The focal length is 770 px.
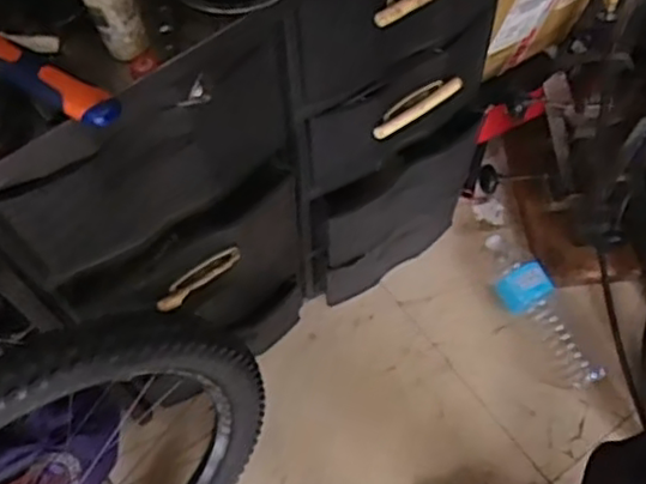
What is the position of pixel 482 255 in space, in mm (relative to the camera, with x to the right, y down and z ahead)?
(303, 24, 1494)

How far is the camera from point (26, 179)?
2.135 ft

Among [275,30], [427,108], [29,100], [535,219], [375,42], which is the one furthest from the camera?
[535,219]

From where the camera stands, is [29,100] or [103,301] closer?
[29,100]

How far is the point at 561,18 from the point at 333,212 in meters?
0.534

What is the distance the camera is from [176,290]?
0.914 metres

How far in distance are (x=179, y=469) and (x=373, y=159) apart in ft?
2.038

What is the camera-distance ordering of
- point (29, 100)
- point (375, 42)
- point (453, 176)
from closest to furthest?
point (29, 100)
point (375, 42)
point (453, 176)

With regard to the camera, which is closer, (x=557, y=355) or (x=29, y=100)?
(x=29, y=100)

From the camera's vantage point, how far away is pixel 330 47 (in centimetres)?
82.8

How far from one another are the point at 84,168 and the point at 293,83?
261 millimetres

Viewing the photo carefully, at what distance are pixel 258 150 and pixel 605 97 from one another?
766 mm

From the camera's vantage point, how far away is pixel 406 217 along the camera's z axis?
1269 millimetres

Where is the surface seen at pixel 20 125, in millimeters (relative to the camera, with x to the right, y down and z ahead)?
(-252, -98, 627)

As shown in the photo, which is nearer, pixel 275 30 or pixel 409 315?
pixel 275 30

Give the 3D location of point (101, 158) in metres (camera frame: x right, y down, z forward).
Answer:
(-0.205, -0.078, 0.700)

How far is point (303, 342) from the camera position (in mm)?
1436

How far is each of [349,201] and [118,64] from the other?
0.536 meters

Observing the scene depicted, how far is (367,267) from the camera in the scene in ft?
4.762

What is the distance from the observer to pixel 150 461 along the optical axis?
128.9 cm

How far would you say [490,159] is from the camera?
1.638 m

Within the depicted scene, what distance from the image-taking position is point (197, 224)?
0.908 metres

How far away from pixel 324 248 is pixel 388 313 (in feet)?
0.760
